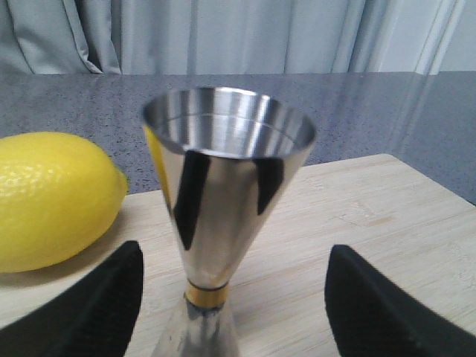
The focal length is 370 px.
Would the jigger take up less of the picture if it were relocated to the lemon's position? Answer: Yes.
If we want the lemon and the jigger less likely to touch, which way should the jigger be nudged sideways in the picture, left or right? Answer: Right.
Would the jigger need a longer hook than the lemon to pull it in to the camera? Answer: No.
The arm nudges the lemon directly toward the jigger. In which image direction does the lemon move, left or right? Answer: Right.
